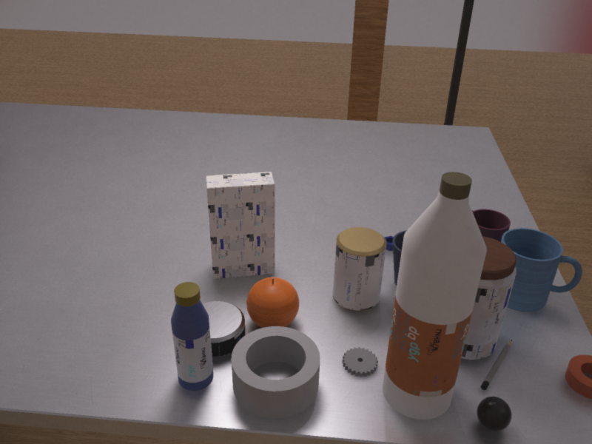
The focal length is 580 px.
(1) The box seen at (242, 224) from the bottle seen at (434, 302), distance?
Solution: Roughly 37.0 cm.
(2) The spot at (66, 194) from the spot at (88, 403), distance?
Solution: Roughly 56.4 cm.
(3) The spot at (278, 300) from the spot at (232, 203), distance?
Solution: Roughly 16.8 cm.
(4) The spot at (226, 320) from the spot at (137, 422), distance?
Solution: Roughly 17.6 cm.
